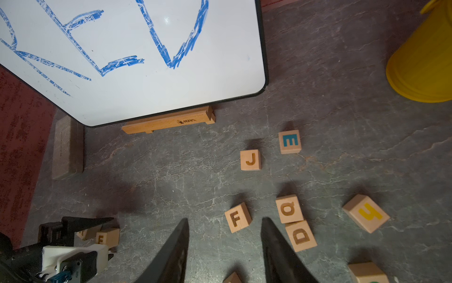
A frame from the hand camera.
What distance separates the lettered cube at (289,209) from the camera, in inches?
8.7 in

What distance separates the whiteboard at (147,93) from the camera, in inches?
10.7 in

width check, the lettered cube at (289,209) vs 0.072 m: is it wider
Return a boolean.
false

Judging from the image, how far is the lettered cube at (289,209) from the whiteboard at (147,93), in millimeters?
281 mm

